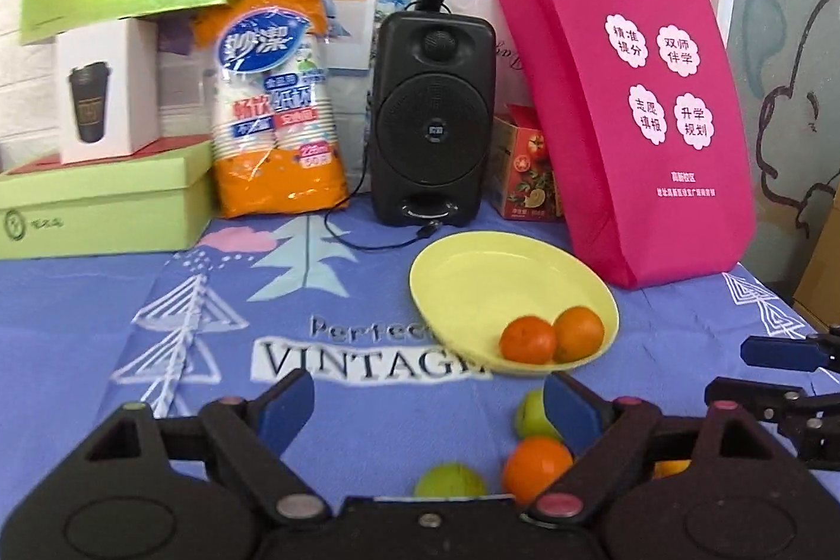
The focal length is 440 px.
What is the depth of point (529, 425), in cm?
25.0
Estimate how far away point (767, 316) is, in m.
0.40
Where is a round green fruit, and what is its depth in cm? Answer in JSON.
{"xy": [452, 479], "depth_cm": 20.0}
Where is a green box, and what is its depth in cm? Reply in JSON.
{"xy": [152, 203], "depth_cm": 35.9}
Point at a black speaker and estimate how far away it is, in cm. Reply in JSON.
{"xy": [436, 63], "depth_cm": 40.9}
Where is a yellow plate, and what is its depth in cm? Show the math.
Position in the image: (472, 283)
Edge pixels: (415, 258), (608, 348)
Span in the image = sqrt((608 - 415)**2 + (348 - 258)**2) = 213 px
Physical span ~ 18.1 cm
Depth = focal length * physical span / span in the image = 440 * 18.1 / 213 = 37.4 cm
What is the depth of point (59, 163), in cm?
35.1
